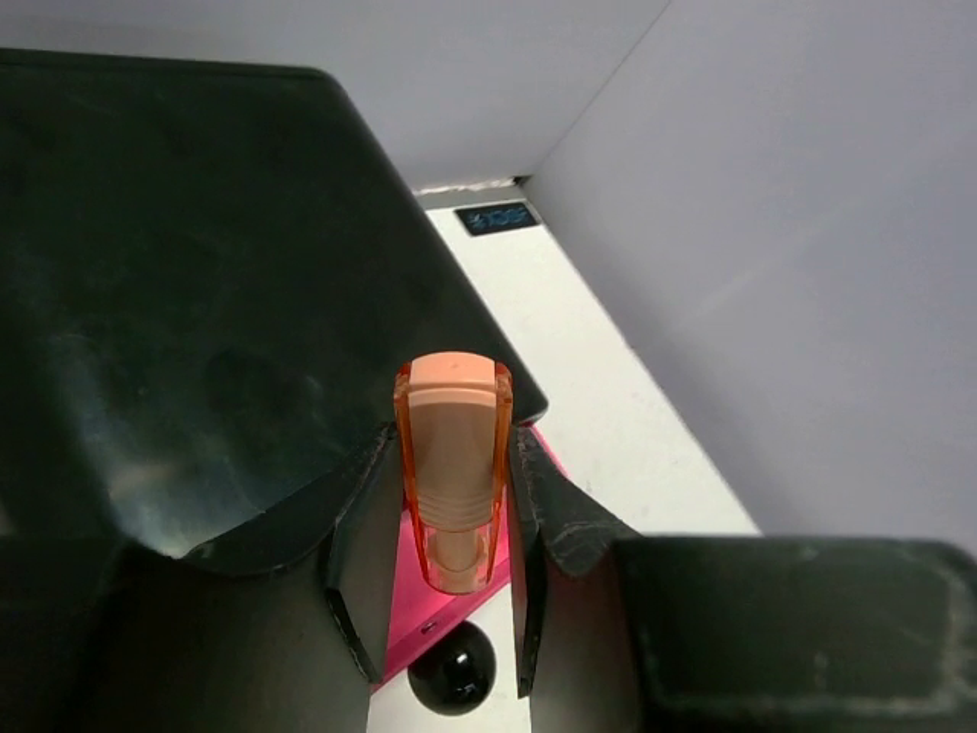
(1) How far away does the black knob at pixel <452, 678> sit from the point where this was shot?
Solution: 20 centimeters.
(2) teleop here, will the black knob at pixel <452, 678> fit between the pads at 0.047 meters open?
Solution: Yep
